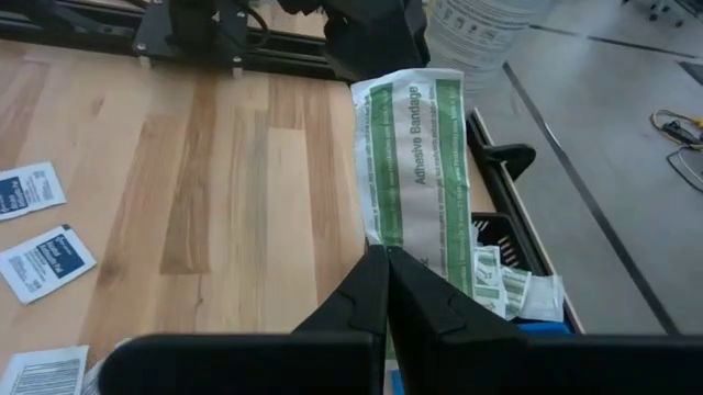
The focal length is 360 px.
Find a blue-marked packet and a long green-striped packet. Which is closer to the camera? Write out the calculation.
Blue-marked packet: pixel (52, 258), depth ≈ 27.9 cm
Long green-striped packet: pixel (409, 103), depth ≈ 11.8 cm
Compare the depths: 11.8 < 27.9
Answer: long green-striped packet
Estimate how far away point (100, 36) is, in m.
0.413
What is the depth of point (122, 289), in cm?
28.0
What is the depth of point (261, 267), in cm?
31.9
